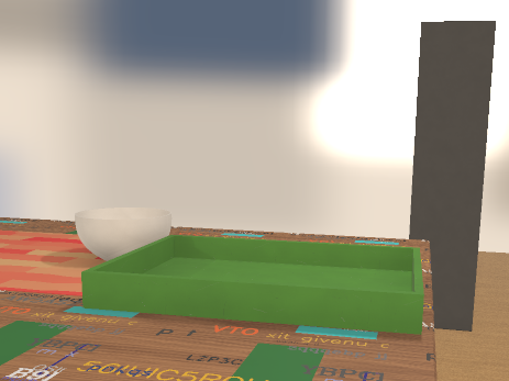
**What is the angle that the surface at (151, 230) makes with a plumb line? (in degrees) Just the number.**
7

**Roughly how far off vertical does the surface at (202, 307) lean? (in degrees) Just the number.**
0

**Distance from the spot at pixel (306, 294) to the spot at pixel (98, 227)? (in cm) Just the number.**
31.8

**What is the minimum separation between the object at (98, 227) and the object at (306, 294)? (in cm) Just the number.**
0.7

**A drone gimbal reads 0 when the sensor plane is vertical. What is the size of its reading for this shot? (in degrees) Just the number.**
5

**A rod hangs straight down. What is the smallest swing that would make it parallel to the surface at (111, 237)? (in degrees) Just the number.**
14

